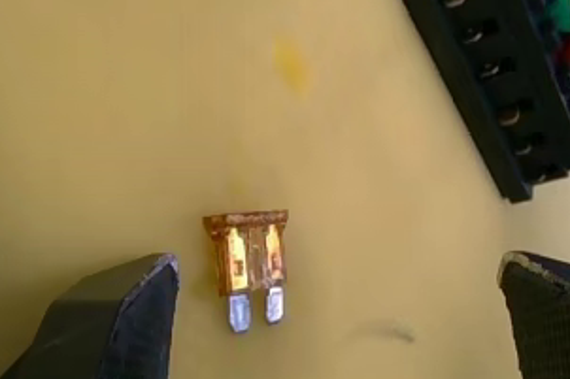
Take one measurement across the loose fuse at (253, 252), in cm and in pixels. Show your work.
Real size ~ 1.8 cm
Edges: (243, 211), (271, 323)
Size in pixels = sqrt((271 - 243)**2 + (323 - 211)**2) = 115 px
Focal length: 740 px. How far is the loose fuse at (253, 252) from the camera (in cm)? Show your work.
Depth = focal length * real size / size in pixels = 740 * 1.8 / 115 = 11.6 cm
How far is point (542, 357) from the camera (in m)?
0.09
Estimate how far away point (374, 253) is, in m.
0.15
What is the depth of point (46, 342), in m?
0.07
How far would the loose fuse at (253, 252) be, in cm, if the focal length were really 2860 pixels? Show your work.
Depth = focal length * real size / size in pixels = 2860 * 1.8 / 115 = 44.8 cm
